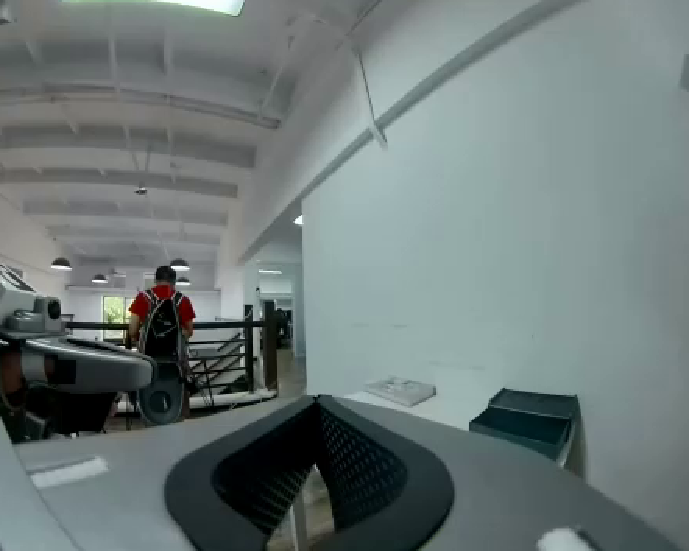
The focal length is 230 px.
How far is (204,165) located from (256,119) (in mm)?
1762

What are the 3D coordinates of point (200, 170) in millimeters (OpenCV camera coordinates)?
(-2656, -2000, 3727)

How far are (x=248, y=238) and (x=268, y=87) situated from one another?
7.344 ft

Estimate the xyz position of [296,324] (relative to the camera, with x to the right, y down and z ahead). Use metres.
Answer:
(-0.916, 0.956, 4.440)

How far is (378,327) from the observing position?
1203 millimetres

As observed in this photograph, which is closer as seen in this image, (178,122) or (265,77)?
(265,77)

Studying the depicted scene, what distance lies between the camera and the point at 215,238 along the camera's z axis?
5.339 meters

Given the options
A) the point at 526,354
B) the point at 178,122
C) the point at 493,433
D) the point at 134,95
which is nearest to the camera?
the point at 493,433

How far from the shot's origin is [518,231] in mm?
691

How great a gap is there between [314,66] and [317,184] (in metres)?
1.435

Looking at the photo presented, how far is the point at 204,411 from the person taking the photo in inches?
84.82

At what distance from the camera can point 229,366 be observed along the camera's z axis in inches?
110.92

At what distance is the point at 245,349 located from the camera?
2911 mm

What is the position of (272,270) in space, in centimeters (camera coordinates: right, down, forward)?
(-147.5, -11.7, 464.8)

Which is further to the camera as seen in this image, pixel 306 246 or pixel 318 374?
pixel 306 246

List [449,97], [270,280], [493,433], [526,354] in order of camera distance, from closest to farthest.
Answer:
[493,433] < [526,354] < [449,97] < [270,280]

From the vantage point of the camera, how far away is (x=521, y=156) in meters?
0.669

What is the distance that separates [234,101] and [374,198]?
223.6cm

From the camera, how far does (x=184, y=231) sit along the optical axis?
5.098 metres

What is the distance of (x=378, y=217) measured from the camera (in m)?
1.264

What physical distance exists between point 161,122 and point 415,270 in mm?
3920

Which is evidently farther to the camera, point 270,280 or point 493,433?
point 270,280

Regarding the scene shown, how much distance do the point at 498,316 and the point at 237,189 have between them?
502.9cm
